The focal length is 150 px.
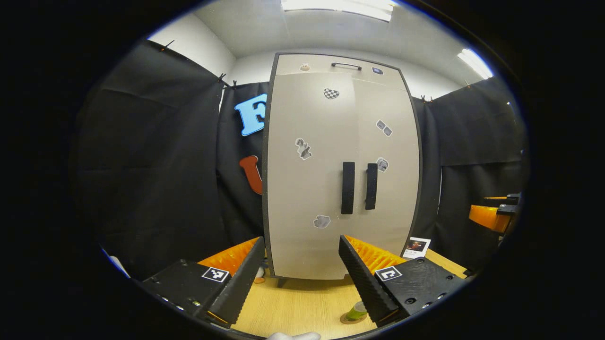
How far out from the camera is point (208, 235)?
2.823 feet

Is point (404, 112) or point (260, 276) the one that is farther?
point (260, 276)

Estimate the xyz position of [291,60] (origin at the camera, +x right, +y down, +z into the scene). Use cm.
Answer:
(-5.2, -48.1, 42.3)

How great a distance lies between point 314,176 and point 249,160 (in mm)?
831

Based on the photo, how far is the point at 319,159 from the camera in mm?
433

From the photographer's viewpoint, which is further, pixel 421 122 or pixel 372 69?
pixel 421 122

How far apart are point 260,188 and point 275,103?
0.850 meters

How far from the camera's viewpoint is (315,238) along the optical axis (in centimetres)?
45.1

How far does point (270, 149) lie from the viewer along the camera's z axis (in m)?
0.456

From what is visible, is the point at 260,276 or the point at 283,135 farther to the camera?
the point at 260,276

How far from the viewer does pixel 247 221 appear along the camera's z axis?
1180mm

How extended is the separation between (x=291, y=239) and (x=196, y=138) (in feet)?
2.906

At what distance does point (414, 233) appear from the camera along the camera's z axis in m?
1.091

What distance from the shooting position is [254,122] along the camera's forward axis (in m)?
1.084

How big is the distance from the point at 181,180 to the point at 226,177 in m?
0.433

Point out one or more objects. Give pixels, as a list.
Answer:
- cabinet (340, 165)

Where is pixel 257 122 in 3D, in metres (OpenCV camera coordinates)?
(-0.374, -0.443, 1.087)

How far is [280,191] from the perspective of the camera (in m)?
0.455
